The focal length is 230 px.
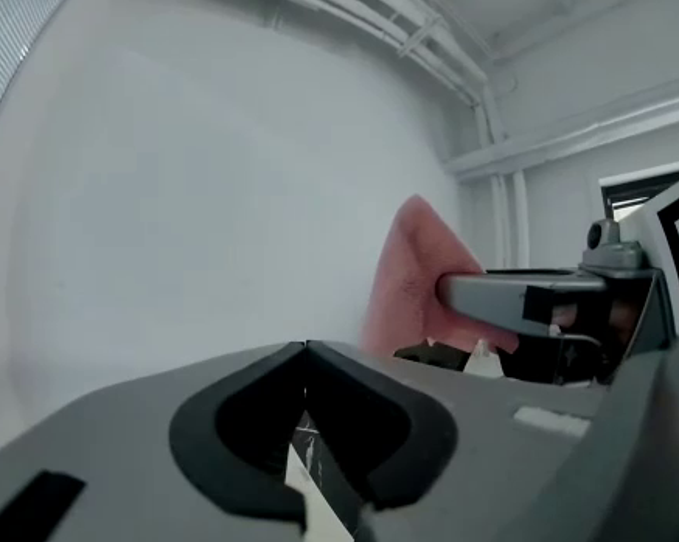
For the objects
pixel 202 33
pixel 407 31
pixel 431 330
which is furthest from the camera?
pixel 407 31

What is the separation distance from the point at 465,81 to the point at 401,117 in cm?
70.5

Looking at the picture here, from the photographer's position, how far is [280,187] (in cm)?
110.2

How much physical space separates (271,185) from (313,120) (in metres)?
0.501

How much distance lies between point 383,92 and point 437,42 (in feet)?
1.850

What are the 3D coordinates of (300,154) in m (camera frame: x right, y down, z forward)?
(-0.201, -0.627, 1.147)

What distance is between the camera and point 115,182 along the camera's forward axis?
689 mm

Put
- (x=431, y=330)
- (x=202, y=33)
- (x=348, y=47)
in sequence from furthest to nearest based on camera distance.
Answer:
1. (x=348, y=47)
2. (x=202, y=33)
3. (x=431, y=330)

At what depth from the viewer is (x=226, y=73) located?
34.44 inches

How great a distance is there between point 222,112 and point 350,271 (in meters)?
1.104

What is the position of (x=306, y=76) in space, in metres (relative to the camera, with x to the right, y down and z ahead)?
(-0.171, -1.191, 1.129)

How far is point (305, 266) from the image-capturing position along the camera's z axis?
1205mm

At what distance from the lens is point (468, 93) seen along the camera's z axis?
1.576 metres

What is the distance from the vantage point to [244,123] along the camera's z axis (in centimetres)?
96.7

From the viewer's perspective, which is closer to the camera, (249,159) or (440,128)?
(249,159)

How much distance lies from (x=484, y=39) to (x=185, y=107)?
8.080 feet

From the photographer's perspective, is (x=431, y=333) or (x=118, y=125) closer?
(x=431, y=333)

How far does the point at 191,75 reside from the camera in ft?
2.568

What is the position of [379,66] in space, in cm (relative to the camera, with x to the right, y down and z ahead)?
(38.7, -162.1, 145.2)

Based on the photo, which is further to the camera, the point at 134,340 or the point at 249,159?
the point at 249,159

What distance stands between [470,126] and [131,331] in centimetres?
284.6

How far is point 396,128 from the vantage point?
153.4cm

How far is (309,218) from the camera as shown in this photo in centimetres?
120.3
